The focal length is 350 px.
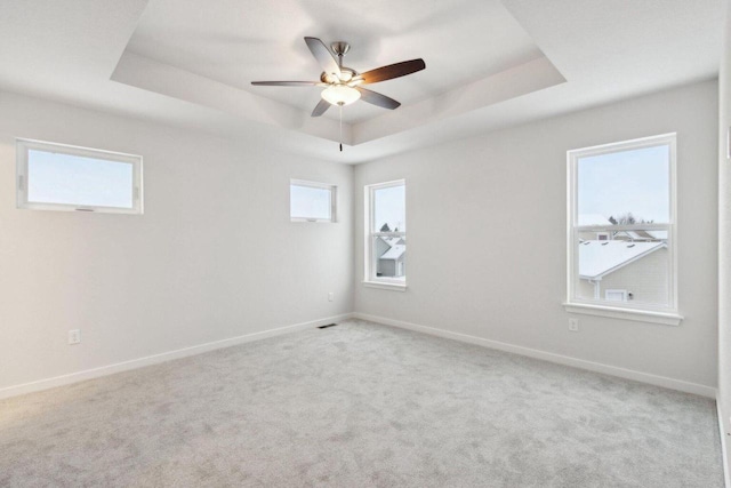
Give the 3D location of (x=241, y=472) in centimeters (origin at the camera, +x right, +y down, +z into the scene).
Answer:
(-65, 120, 186)

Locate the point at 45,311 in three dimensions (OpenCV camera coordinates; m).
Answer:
(-2.74, 0.58, 3.03)

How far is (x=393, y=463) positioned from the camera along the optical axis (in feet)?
6.32

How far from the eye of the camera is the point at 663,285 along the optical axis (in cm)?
298

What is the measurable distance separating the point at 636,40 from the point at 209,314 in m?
4.41

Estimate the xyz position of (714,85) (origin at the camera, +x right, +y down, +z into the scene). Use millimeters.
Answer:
(2655, -1208, 2697)

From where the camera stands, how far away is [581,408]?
2.53m

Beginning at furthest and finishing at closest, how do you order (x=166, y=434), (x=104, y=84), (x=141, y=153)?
(x=141, y=153), (x=104, y=84), (x=166, y=434)

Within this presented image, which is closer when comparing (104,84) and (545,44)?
(545,44)

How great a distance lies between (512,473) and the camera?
1837mm

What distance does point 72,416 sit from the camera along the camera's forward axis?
249cm

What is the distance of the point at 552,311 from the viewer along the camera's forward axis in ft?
11.6

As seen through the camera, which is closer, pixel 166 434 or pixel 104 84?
pixel 166 434

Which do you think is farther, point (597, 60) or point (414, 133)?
point (414, 133)

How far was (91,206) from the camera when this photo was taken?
3287 millimetres

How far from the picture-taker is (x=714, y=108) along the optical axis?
2697 mm

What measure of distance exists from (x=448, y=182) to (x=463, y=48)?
183cm

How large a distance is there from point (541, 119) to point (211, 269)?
12.7 feet

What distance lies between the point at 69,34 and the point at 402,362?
3.50 meters

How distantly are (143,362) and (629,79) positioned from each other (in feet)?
16.2

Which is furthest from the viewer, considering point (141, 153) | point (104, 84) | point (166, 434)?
point (141, 153)

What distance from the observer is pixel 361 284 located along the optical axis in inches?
217

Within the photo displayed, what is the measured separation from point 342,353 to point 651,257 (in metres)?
3.00
